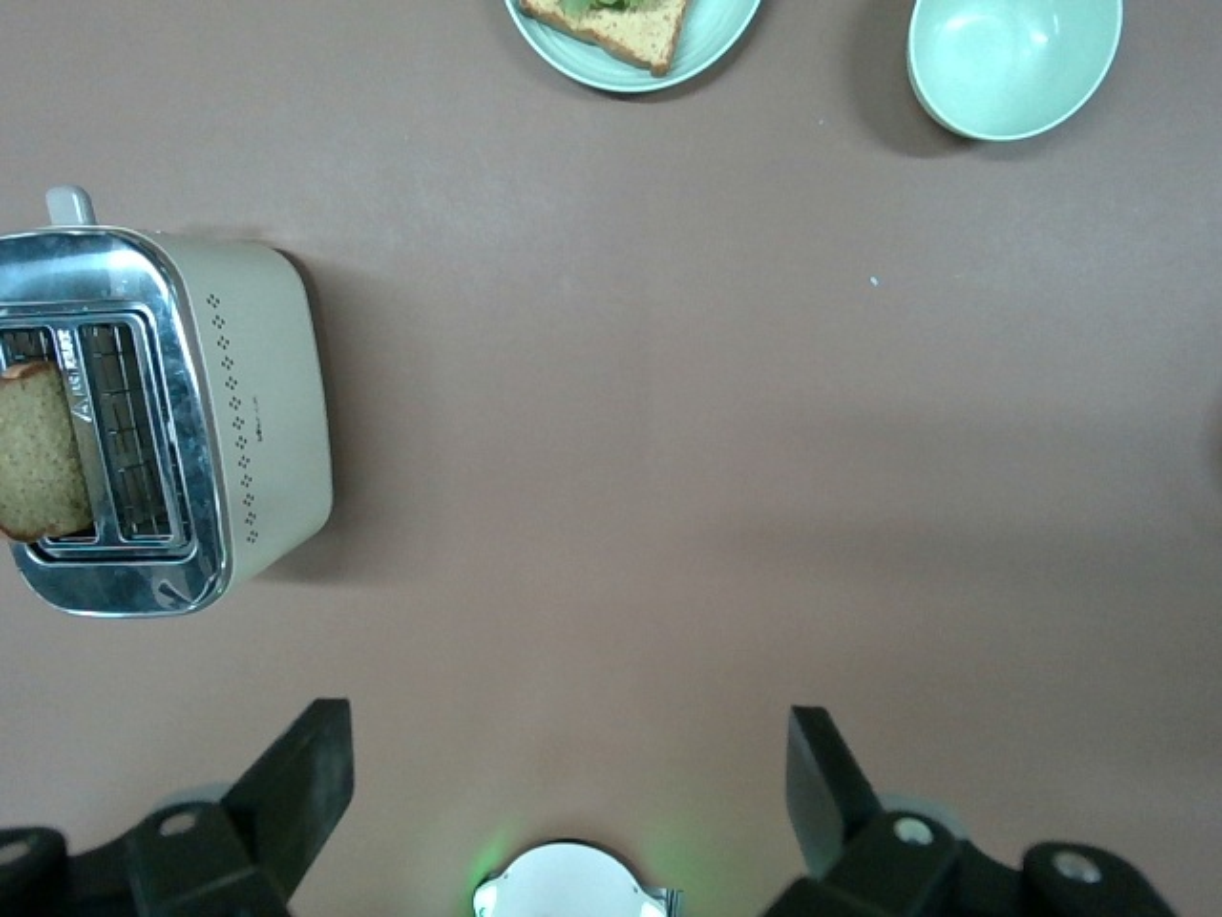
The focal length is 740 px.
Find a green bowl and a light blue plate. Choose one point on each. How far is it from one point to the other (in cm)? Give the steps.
Green bowl: at (999, 67), depth ≈ 52.1 cm
Light blue plate: at (608, 75), depth ≈ 54.3 cm
Offset in the image plane ≈ 27.9 cm
Depth offset = 54.3 - 52.1 = 2.2 cm
Straight-line distance = √(offset in the image plane² + depth offset²) = √(27.9² + 2.2²) = 28.0 cm
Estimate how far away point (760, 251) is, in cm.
57.5
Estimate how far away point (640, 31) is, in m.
0.53
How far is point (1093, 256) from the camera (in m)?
0.56
